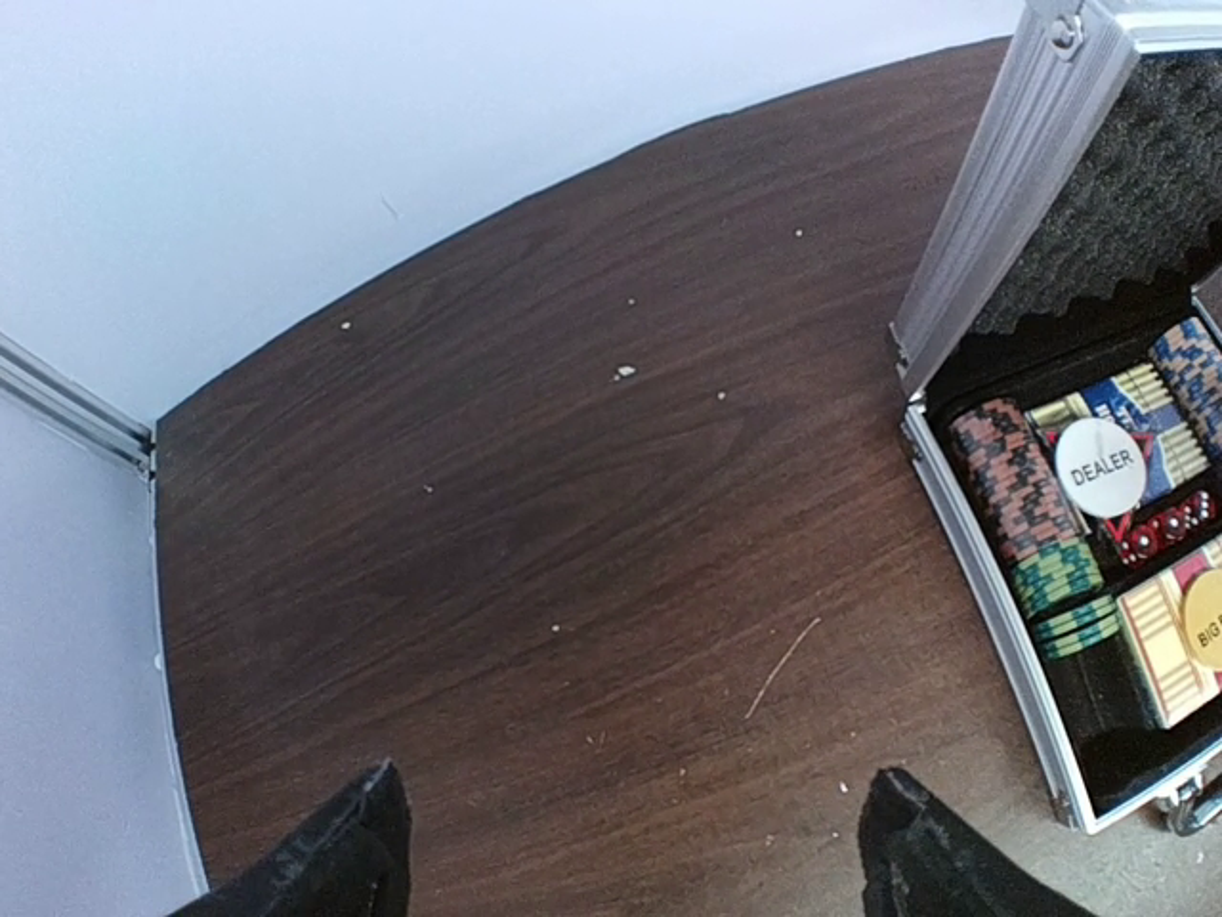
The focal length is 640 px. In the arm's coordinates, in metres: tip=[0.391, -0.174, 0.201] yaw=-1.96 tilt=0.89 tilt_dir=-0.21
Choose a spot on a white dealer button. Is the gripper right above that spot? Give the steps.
White dealer button: pixel (1100, 467)
Spot straight below the gripper: (728, 778)
Offset right in the picture ≈ 0.180 m
Offset up in the picture ≈ 0.113 m
Picture right, in the arm's axes = (cos(yaw), sin(yaw)) = (cos(-1.96), sin(-1.96)) = (-0.379, -0.925)
Picture up, in the arm's axes = (-sin(yaw), cos(yaw)) = (0.925, -0.379)
Move = offset right * picture right + offset up * picture up = 0.180 * (-0.379, -0.925) + 0.113 * (0.925, -0.379) = (0.036, -0.209) m
Goal = tip + move = (0.391, -0.174) + (0.036, -0.209) = (0.427, -0.383) m
Length of the move = sqrt(0.036^2 + (-0.209)^2) = 0.212 m
Lined up (within 0.02 m)? 0.212 >= 0.02, so no
